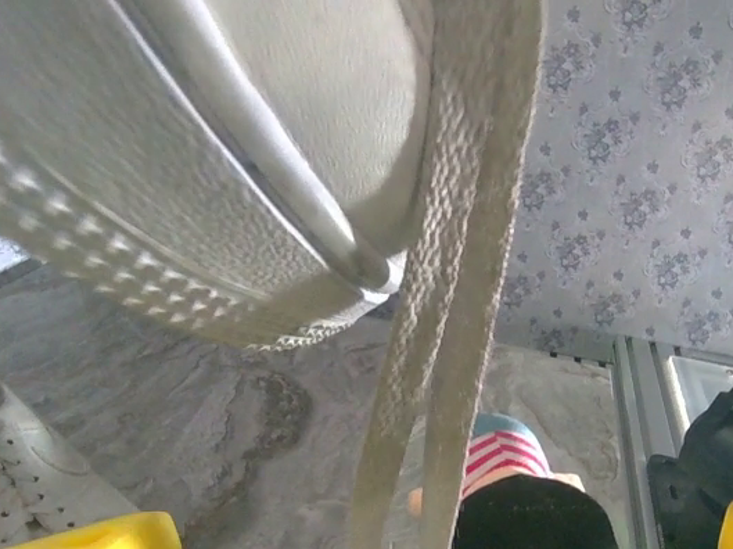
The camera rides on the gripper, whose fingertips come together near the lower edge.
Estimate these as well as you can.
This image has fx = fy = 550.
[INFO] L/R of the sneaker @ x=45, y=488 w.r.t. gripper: Left
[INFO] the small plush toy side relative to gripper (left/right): Right
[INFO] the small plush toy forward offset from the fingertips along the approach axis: 0.17 metres
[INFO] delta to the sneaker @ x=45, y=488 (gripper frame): 0.24 metres to the left, 0.15 metres down, 0.18 metres forward
